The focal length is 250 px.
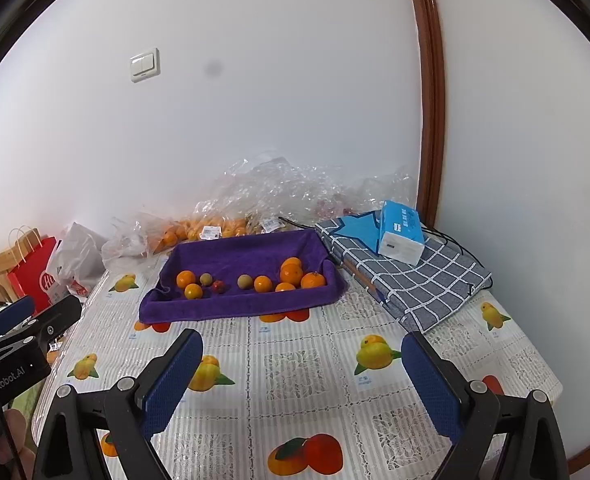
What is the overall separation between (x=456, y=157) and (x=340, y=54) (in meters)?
0.424

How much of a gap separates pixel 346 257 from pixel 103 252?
20.43 inches

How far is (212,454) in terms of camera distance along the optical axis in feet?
0.641

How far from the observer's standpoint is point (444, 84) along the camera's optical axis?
521mm

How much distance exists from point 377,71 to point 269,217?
0.514 metres

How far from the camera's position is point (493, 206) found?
0.466m

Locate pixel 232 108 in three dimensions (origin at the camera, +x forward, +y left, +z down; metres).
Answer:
(0.582, 0.163, -0.348)

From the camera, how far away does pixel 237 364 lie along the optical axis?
0.314 meters

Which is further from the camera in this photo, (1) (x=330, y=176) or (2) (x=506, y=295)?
(1) (x=330, y=176)

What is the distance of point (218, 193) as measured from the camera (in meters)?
0.664

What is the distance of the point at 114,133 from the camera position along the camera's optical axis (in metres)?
0.545

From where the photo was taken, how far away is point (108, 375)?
276mm

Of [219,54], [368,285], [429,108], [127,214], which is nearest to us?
[368,285]

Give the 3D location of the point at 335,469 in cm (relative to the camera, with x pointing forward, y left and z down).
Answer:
(17.8, -4.1, 23.9)

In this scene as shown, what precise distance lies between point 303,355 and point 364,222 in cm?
35.6

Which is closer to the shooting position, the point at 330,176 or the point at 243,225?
the point at 243,225

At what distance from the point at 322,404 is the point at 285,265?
9.82 inches

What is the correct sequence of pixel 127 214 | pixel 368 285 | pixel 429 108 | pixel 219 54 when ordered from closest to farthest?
1. pixel 368 285
2. pixel 219 54
3. pixel 429 108
4. pixel 127 214

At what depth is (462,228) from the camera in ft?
1.967

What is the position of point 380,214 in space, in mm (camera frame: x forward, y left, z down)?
(606, -214, -67)

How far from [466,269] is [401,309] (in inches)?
7.68

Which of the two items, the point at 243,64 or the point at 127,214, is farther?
the point at 127,214

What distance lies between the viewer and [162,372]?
0.236 ft
